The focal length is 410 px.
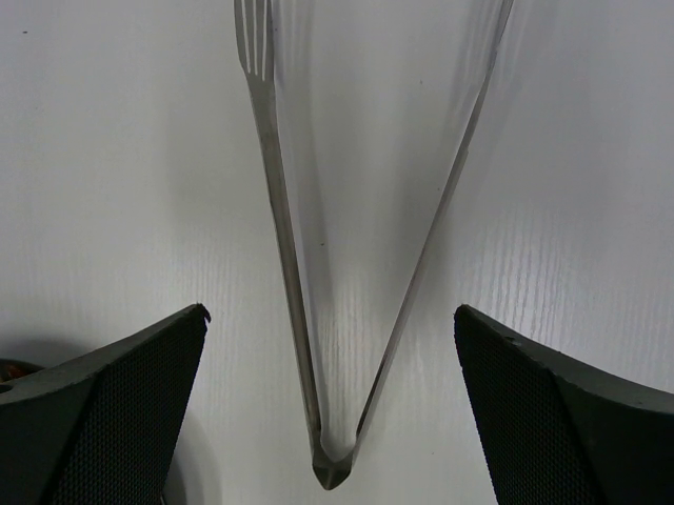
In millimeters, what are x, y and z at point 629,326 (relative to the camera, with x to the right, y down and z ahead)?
(146, 35, 204)

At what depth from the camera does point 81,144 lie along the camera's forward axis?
9.76 inches

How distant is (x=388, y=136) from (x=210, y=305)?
0.140 meters

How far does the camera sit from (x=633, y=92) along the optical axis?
193 millimetres

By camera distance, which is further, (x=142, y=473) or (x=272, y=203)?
(x=272, y=203)

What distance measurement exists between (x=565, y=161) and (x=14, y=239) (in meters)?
0.329

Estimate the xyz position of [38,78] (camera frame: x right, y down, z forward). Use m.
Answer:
(-0.182, -0.109, 0.249)

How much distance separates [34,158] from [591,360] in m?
0.342

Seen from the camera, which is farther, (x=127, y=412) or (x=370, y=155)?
(x=370, y=155)

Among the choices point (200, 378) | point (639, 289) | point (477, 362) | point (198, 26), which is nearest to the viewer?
point (477, 362)

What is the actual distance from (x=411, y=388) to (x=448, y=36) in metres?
0.185

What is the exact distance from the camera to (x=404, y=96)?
0.693 ft

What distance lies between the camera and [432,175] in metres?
0.213

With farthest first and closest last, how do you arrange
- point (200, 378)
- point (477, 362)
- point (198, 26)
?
point (200, 378) → point (198, 26) → point (477, 362)

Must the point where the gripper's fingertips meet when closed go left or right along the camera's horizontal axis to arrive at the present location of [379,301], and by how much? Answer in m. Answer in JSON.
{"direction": "right", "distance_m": 0.027}

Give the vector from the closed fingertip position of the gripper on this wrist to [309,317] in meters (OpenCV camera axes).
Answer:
(-0.012, 0.014, 0.084)

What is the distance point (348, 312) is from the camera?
22.9 cm

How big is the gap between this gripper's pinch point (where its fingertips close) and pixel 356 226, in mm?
83

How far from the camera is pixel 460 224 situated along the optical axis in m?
0.213

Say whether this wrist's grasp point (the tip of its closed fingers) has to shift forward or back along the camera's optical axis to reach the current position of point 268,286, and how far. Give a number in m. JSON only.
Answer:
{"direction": "forward", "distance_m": 0.087}

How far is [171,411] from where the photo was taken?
4.66 inches

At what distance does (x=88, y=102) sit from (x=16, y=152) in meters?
0.061

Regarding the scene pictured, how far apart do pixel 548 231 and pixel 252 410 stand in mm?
193

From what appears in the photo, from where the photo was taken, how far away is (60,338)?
0.265m

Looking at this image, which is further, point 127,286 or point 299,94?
point 127,286

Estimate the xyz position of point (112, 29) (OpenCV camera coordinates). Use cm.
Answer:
(-13.0, -13.1, 23.6)

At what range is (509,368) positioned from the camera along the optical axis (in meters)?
0.104
